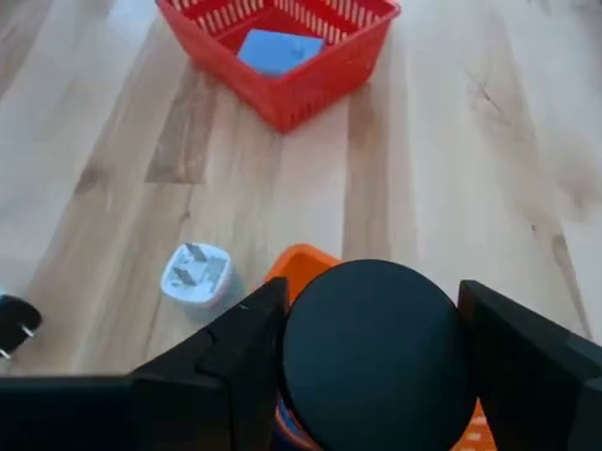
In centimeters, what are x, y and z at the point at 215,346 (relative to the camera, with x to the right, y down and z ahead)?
(-1.4, 2.0, 7.0)

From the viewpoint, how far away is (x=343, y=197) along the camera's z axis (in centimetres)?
25.6

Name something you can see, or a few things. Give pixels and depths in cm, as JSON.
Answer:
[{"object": "blue block", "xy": [279, 51], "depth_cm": 28.6}]

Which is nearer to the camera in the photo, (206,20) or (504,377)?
(504,377)

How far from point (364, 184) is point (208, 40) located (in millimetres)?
133

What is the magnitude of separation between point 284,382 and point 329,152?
0.681ft

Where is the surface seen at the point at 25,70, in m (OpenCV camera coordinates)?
(-0.219, -0.124, 0.345)

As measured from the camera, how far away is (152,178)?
0.905 feet

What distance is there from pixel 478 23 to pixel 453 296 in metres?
0.258

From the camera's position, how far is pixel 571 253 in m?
0.222

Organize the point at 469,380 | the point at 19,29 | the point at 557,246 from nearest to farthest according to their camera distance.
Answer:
the point at 469,380 → the point at 557,246 → the point at 19,29

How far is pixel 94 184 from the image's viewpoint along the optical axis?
27.7 cm

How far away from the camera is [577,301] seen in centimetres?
20.7

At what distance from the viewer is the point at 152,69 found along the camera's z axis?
336 mm

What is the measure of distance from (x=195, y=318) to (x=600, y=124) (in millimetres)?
298

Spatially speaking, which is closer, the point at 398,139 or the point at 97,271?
the point at 97,271

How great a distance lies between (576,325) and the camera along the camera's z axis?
201 mm

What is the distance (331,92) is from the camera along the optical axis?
0.284m
